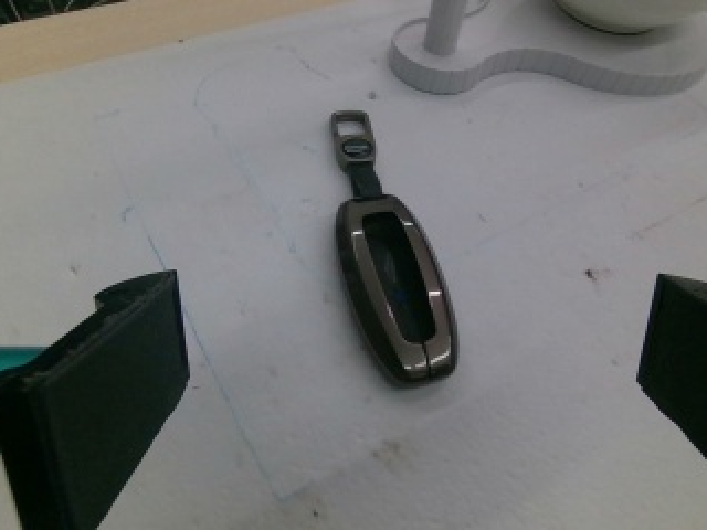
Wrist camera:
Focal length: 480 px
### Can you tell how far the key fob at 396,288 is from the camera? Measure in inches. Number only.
7.7

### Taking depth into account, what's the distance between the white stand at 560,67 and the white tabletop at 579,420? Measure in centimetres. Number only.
22.7

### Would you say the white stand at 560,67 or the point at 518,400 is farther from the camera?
white stand at 560,67

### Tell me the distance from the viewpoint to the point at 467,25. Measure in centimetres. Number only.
30.6

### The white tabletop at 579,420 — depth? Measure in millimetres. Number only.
186

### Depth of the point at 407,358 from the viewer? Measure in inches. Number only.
7.1

